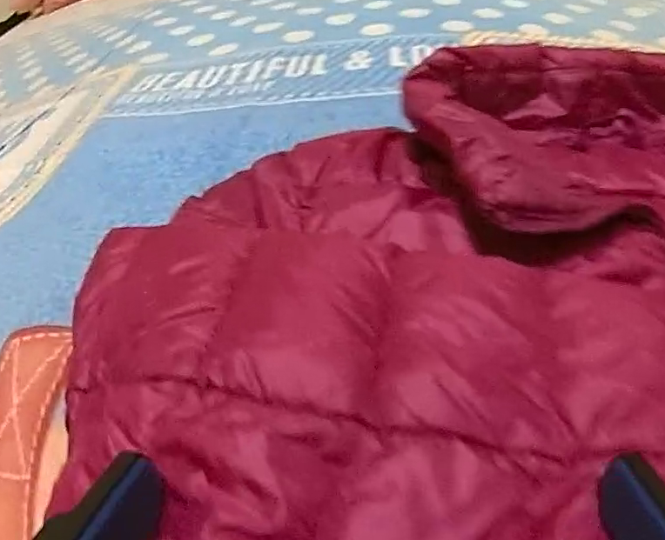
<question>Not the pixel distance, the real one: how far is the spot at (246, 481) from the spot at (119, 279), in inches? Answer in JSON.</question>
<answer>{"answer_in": 3.8}</answer>
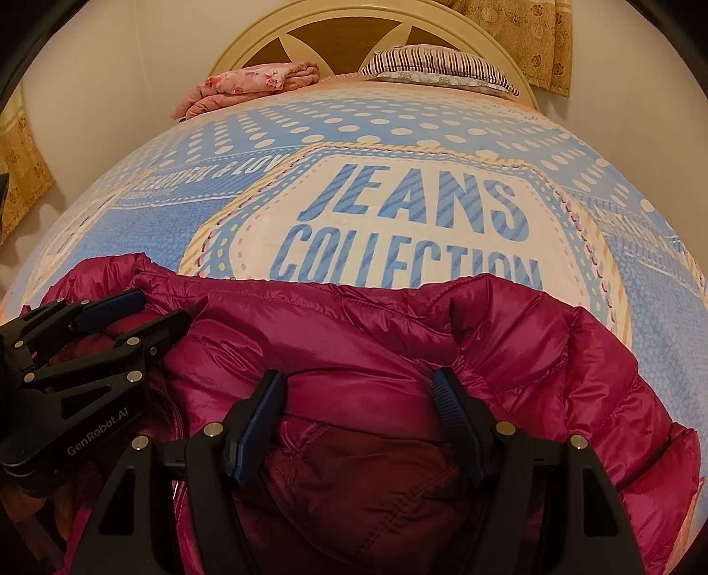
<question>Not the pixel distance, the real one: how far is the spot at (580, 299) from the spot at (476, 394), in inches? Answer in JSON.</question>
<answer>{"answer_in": 4.2}</answer>
